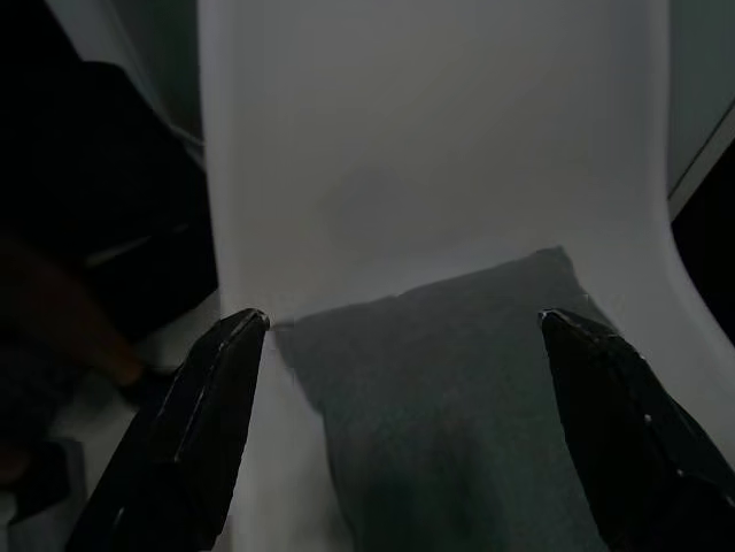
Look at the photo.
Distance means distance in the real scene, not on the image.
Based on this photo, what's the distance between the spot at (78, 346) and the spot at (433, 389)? Around 698 mm.
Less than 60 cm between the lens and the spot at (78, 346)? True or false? False.
